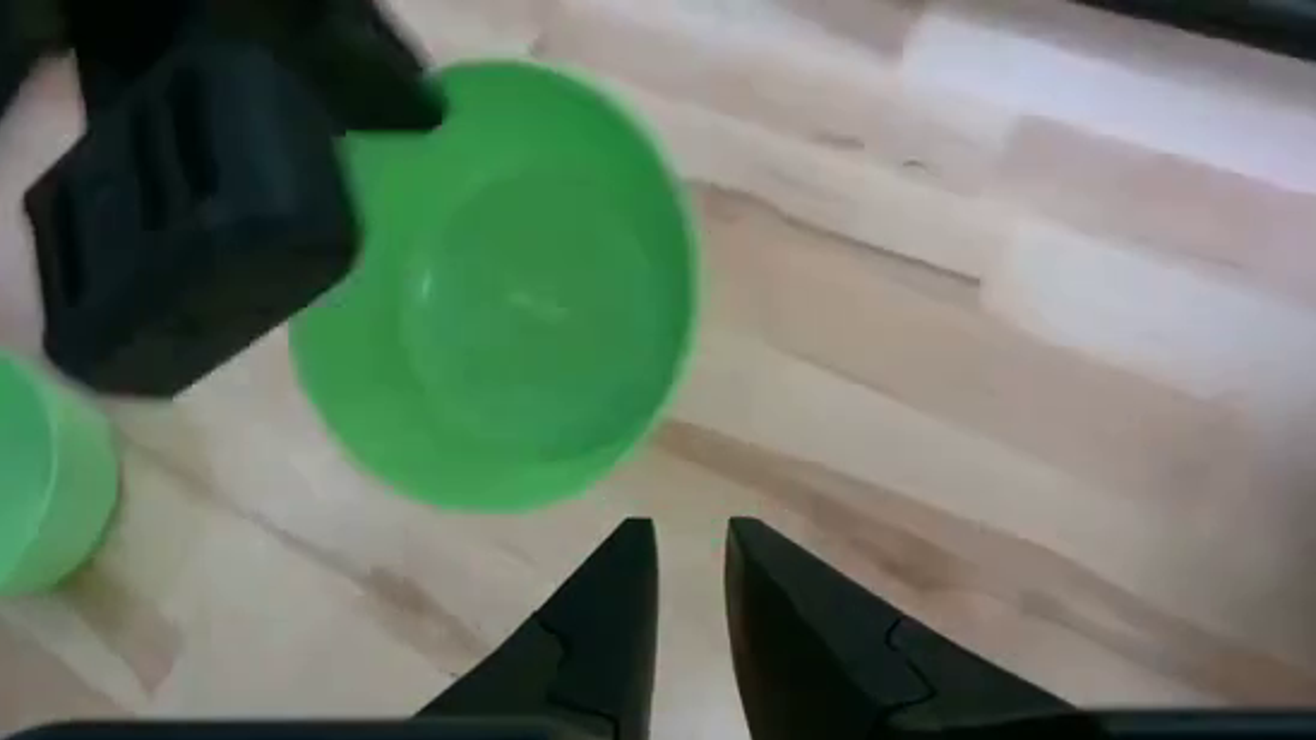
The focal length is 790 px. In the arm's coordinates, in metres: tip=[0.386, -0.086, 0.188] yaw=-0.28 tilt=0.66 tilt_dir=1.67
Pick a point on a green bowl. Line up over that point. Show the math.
Green bowl: at (493, 347)
Going straight down, the gripper lands at: (809, 601)
Error right in the picture ≈ -0.089 m
Error up in the picture ≈ 0.078 m
Picture right, in the arm's axes = (cos(yaw), sin(yaw)) = (cos(-0.28), sin(-0.28)) = (0.961, -0.276)
Picture up, in the arm's axes = (-sin(yaw), cos(yaw)) = (0.276, 0.961)
Move = error right * picture right + error up * picture up = -0.089 * (0.961, -0.276) + 0.078 * (0.276, 0.961) = (-0.064, 0.100) m
Goal = tip + move = (0.386, -0.086) + (-0.064, 0.100) = (0.322, 0.014) m
Length of the move = sqrt((-0.064)^2 + 0.100^2) = 0.119 m
Already lined up (within 0.02 m)? 0.119 >= 0.02, so no
